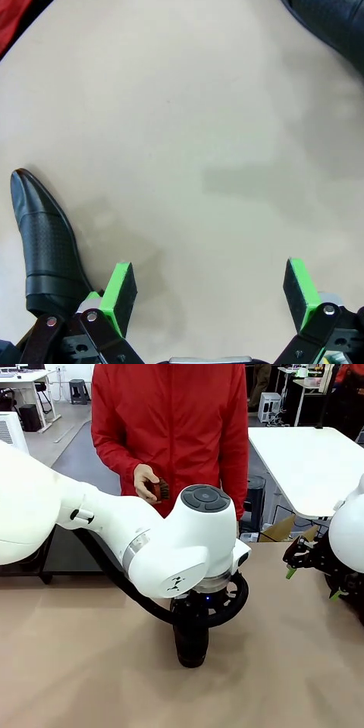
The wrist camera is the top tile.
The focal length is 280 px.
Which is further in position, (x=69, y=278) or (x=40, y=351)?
(x=69, y=278)

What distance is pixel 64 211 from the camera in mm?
349

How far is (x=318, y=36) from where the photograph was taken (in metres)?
0.219

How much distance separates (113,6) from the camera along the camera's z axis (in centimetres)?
27.6

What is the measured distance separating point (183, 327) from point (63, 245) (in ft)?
0.609

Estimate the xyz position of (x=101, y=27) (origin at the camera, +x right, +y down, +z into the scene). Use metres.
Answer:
(-0.098, -0.180, 0.285)

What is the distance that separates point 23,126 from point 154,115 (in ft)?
0.661

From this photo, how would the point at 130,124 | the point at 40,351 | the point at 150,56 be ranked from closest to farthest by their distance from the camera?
the point at 40,351 → the point at 150,56 → the point at 130,124

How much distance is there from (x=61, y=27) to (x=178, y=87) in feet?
0.609

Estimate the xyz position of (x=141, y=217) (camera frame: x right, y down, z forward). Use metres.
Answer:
(-0.047, 0.041, 0.317)

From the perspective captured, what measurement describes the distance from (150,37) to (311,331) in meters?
0.293

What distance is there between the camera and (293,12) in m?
0.217

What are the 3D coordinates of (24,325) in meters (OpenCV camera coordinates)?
(-0.324, 0.285, 0.453)

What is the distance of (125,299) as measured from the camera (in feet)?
0.389

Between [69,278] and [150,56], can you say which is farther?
[69,278]

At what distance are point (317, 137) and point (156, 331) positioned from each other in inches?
12.51

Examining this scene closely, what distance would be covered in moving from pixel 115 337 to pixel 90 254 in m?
0.288

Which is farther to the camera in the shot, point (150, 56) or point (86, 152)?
point (86, 152)

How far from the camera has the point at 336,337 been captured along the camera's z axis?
8.1 centimetres

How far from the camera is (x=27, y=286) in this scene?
286mm

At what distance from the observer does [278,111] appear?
0.252 metres

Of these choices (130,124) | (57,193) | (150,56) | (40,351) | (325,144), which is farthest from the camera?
(57,193)

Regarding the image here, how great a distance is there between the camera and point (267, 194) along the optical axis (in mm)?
271
